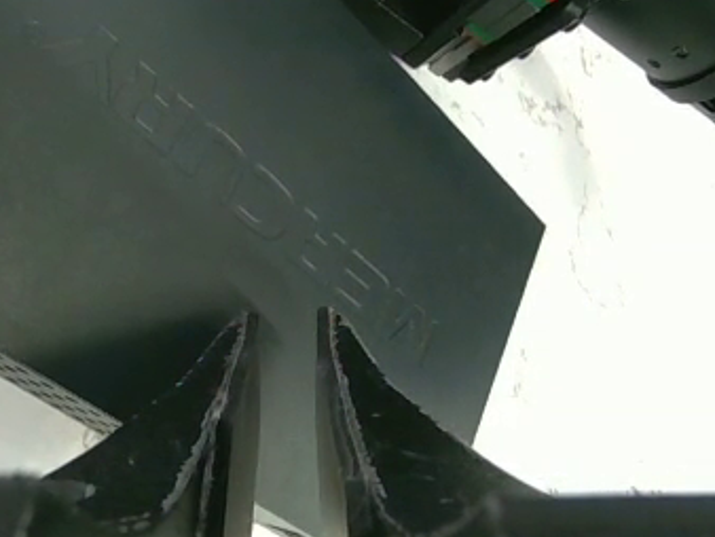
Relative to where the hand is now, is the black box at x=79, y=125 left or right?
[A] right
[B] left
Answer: [B] left
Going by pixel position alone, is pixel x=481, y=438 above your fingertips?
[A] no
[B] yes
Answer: [A] no
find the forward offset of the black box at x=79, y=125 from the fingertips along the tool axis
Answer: 18 millimetres
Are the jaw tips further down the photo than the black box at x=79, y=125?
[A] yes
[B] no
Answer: [A] yes
